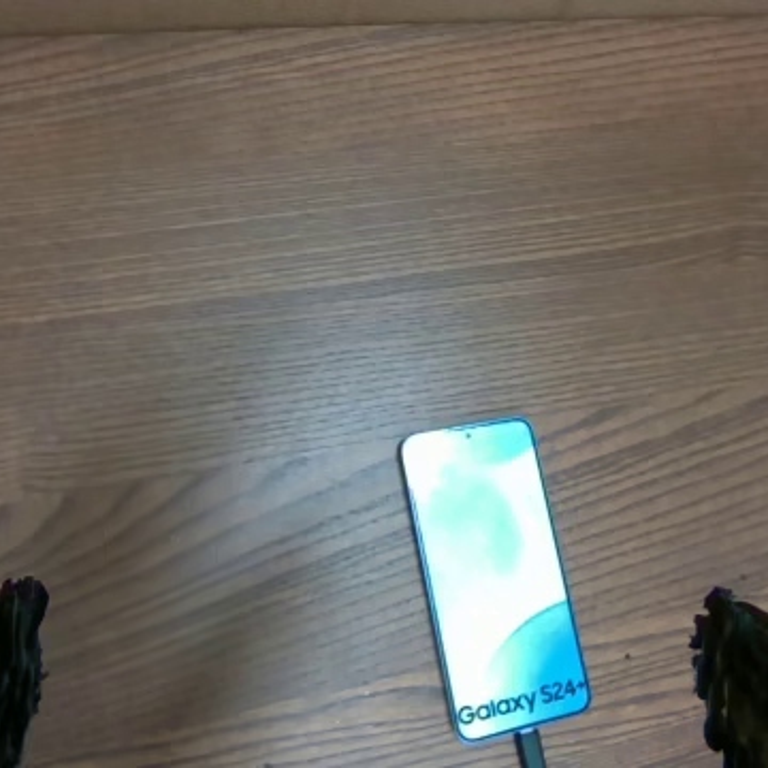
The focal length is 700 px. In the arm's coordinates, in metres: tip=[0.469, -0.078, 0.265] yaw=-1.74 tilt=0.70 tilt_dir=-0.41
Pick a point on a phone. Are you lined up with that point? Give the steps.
Phone: pixel (515, 673)
Going straight down, the gripper lands at: (271, 563)
Offset right in the image ≈ 0.126 m
Offset up in the image ≈ -0.054 m
Image right, in the arm's axes = (cos(yaw), sin(yaw)) = (cos(-1.74), sin(-1.74)) = (-0.168, -0.986)
Image up, in the arm's axes = (-sin(yaw), cos(yaw)) = (0.986, -0.168)
Move = offset right * image right + offset up * image up = 0.126 * (-0.168, -0.986) + (-0.054) * (0.986, -0.168) = (-0.074, -0.115) m
Goal = tip + move = (0.469, -0.078) + (-0.074, -0.115) = (0.395, -0.193) m
Length of the move = sqrt((-0.074)^2 + (-0.115)^2) = 0.137 m
Lined up (within 0.02 m)? 0.137 >= 0.02, so no
